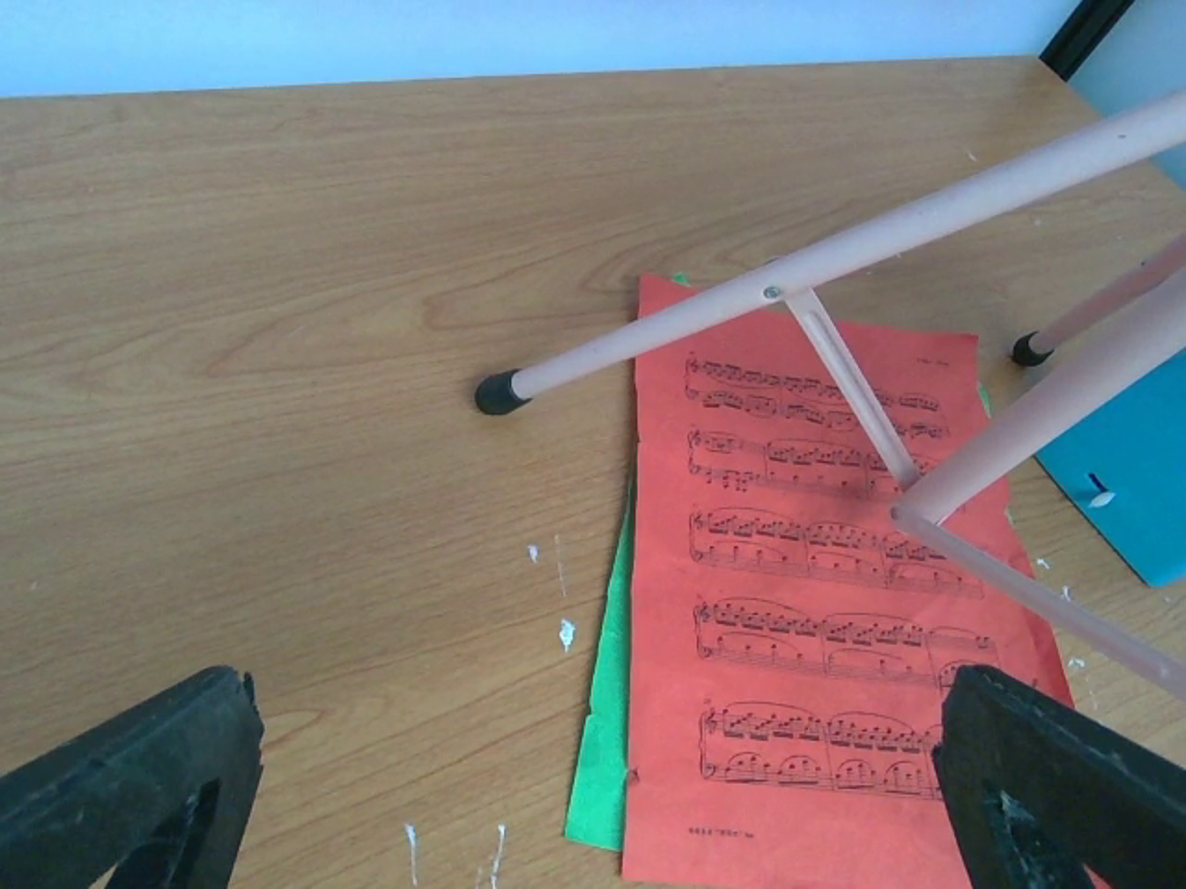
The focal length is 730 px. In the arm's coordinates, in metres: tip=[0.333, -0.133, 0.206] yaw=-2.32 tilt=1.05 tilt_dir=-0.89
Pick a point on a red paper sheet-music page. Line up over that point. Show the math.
Red paper sheet-music page: pixel (805, 634)
Spot straight below the gripper: (467, 851)
Gap right in the picture ≈ 0.142 m
Gap up in the picture ≈ 0.088 m
Picture right, in the arm's axes = (cos(yaw), sin(yaw)) = (cos(-2.32), sin(-2.32)) = (-0.681, -0.732)
Picture up, in the arm's axes = (-sin(yaw), cos(yaw)) = (0.732, -0.681)
Move = gap right · picture right + gap up · picture up = 0.142 · (-0.681, -0.732) + 0.088 · (0.732, -0.681) = (-0.032, -0.164) m
Goal = tip + move = (0.333, -0.133) + (-0.032, -0.164) = (0.301, -0.297) m
Distance to move = √((-0.032)² + (-0.164)²) = 0.167 m
Lined up before moving (within 0.02 m)? 0.167 ≥ 0.02, so no
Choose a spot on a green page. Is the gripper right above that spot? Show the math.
Green page: pixel (599, 786)
Spot straight below the gripper: (467, 851)
Gap right in the picture ≈ 0.048 m
Gap up in the picture ≈ 0.022 m
Picture right, in the arm's axes = (cos(yaw), sin(yaw)) = (cos(-2.32), sin(-2.32)) = (-0.681, -0.732)
Picture up, in the arm's axes = (-sin(yaw), cos(yaw)) = (0.732, -0.681)
Move = gap right · picture right + gap up · picture up = 0.048 · (-0.681, -0.732) + 0.022 · (0.732, -0.681) = (-0.017, -0.050) m
Goal = tip + move = (0.333, -0.133) + (-0.017, -0.050) = (0.316, -0.183) m
Distance to move = √((-0.017)² + (-0.050)²) = 0.053 m
Lined up (within 0.02 m)? 0.053 ≥ 0.02, so no
